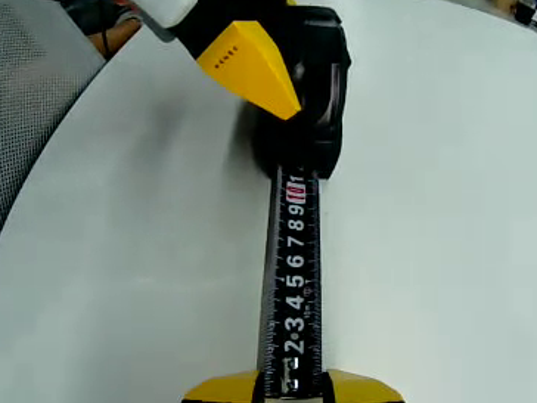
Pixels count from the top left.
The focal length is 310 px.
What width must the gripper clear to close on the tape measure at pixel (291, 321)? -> I'd estimate 24 millimeters.
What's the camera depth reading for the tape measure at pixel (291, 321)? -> 123 millimeters.
